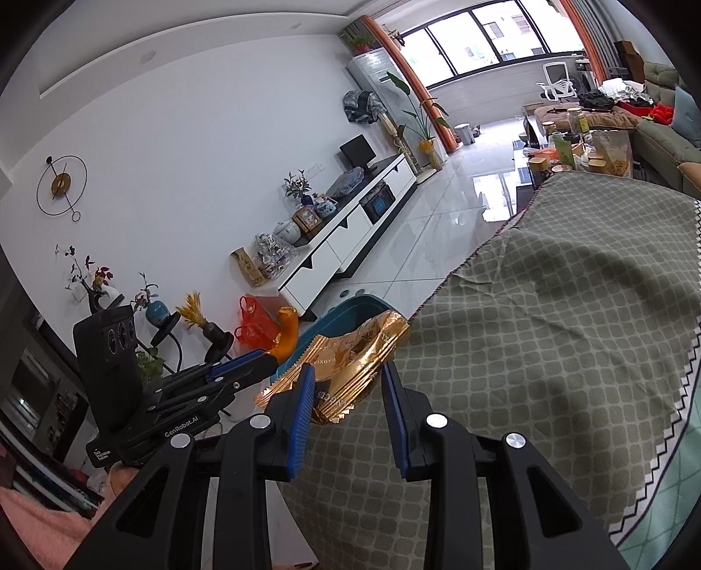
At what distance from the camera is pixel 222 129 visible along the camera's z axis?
60.91 inches

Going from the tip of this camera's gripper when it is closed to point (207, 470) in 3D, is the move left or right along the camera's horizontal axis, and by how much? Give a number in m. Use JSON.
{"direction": "left", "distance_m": 0.042}

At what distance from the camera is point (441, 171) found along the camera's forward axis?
8.744ft

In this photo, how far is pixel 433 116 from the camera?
104.35 inches

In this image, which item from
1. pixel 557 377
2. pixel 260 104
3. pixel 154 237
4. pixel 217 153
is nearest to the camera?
pixel 557 377

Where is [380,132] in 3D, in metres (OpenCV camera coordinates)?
(0.404, -2.009, 2.727)

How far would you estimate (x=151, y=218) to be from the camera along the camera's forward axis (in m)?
1.27

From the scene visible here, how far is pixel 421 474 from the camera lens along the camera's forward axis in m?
0.06

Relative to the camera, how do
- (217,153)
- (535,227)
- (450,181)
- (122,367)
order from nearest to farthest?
(122,367)
(535,227)
(217,153)
(450,181)

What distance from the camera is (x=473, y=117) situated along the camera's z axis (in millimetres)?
3215

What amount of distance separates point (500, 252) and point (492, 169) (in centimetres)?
255.0

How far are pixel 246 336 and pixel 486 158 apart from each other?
2.85 m

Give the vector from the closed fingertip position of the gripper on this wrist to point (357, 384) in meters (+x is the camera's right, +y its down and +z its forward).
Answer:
(0.004, 0.003, -0.004)

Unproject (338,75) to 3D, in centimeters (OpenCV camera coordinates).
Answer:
(-9.3, -266.3, 233.1)

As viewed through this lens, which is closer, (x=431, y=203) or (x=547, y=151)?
(x=547, y=151)

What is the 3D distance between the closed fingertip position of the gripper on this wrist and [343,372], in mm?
3

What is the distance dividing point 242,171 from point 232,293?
0.89 m

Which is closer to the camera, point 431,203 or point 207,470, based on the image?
point 207,470

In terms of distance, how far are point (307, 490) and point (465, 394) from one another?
0.13 metres

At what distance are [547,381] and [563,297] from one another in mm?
74

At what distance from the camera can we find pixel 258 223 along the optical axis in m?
1.79

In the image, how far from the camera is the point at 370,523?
0.12 m

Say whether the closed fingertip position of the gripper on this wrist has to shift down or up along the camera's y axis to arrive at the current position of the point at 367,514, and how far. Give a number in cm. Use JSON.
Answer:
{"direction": "down", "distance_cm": 8.8}

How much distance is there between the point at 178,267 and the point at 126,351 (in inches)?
60.17

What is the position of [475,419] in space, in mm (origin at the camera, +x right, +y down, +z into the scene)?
(74, 67, 131)

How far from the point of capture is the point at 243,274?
171.0cm

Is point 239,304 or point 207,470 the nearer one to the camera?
point 207,470
